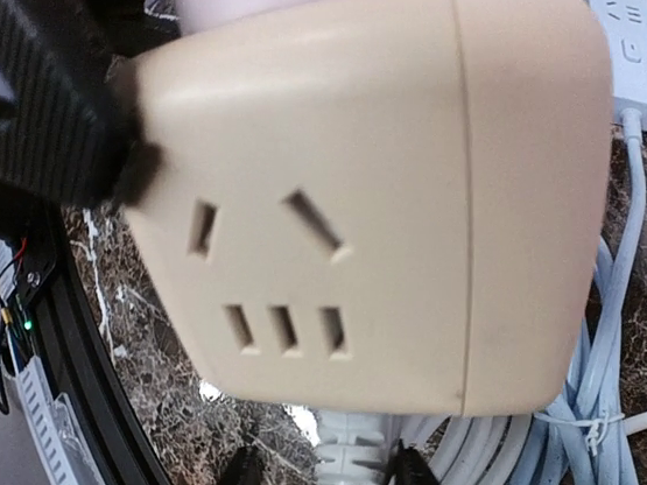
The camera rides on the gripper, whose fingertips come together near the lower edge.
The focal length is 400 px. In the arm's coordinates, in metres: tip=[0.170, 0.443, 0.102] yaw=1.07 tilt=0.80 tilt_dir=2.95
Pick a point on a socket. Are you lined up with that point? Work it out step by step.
Socket: at (621, 6)
Where the gripper would land if lowered vertically: (397, 431)
Error right in the image ≈ 0.162 m
Error up in the image ≈ 0.220 m
Image right, in the arm's axes = (cos(yaw), sin(yaw)) = (cos(1.07), sin(1.07)) = (0.480, 0.877)
Image up, in the arm's axes = (-sin(yaw), cos(yaw)) = (-0.877, 0.480)
Move = error right × image right + error up × image up = 0.162 × (0.480, 0.877) + 0.220 × (-0.877, 0.480) = (-0.115, 0.248) m
Goal = tip + move = (0.170, 0.443) + (-0.115, 0.248) = (0.055, 0.691) m
Distance to move = √((-0.115)² + 0.248²) = 0.273 m
Lined up (within 0.02 m)? 0.273 ≥ 0.02, so no
